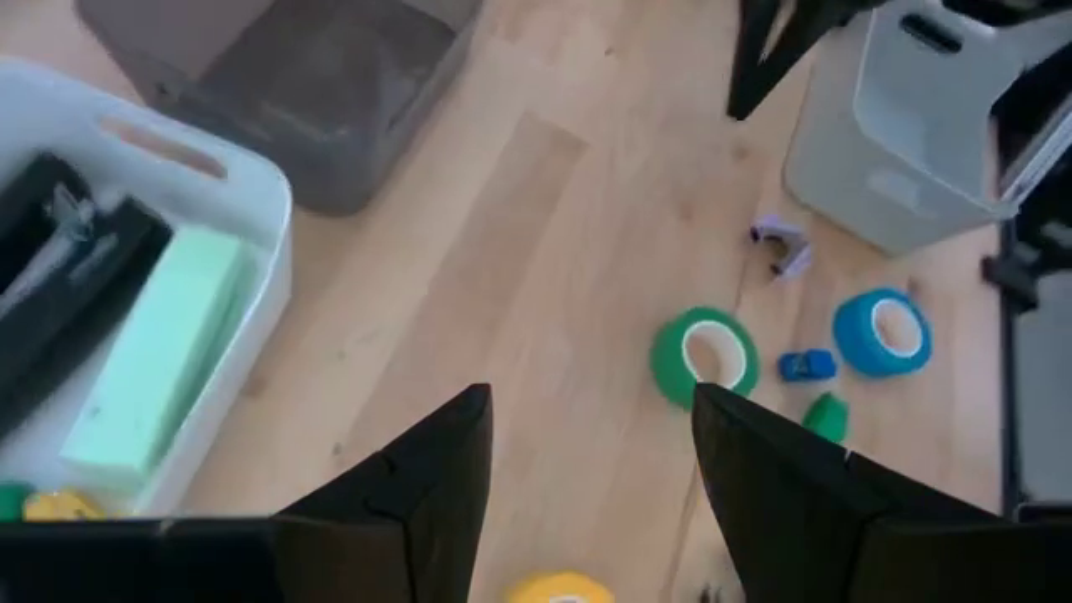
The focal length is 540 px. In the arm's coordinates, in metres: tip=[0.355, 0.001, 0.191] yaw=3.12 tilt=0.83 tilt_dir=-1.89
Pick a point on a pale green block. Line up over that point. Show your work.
Pale green block: at (159, 342)
Spot straight below the gripper: (443, 497)
Error right in the image: about -0.128 m
Error up in the image: about 0.051 m
Image right, in the arm's axes = (cos(yaw), sin(yaw)) = (cos(3.12), sin(3.12)) = (-1.000, 0.022)
Image up, in the arm's axes = (-sin(yaw), cos(yaw)) = (-0.022, -1.000)
Move = error right * image right + error up * image up = -0.128 * (-1.000, 0.022) + 0.051 * (-0.022, -1.000) = (0.127, -0.054) m
Goal = tip + move = (0.355, 0.001) + (0.127, -0.054) = (0.482, -0.053) m
Distance to move = sqrt(0.127^2 + (-0.054)^2) = 0.138 m
Lined up to begin with (within 0.02 m)? 0.138 >= 0.02, so no
